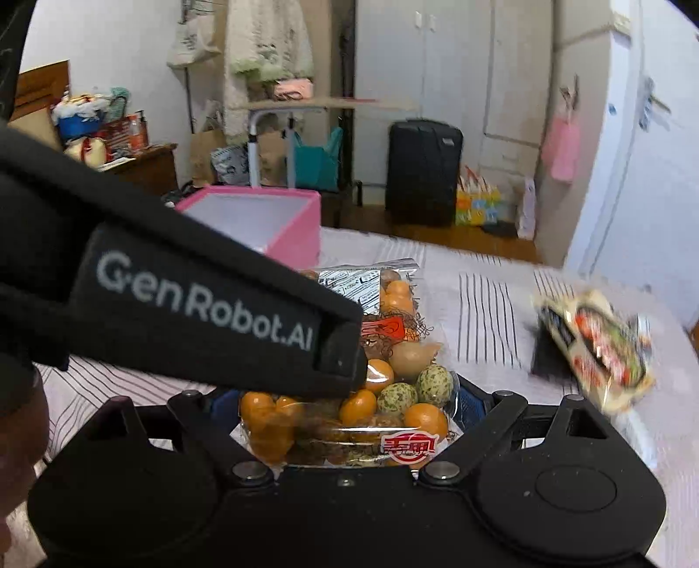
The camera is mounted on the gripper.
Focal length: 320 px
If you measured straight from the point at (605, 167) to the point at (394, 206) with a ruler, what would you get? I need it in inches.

It comes to 41.4 inches.

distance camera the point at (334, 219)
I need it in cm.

Estimated at 152.7 centimeters.

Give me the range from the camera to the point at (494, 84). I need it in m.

About 1.288 meters from the camera.

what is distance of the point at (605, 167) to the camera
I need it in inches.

That's 34.1 inches.

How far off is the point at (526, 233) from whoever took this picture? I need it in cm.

The camera is 160.2 centimeters from the point at (526, 233).

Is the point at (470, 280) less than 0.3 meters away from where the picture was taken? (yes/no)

no

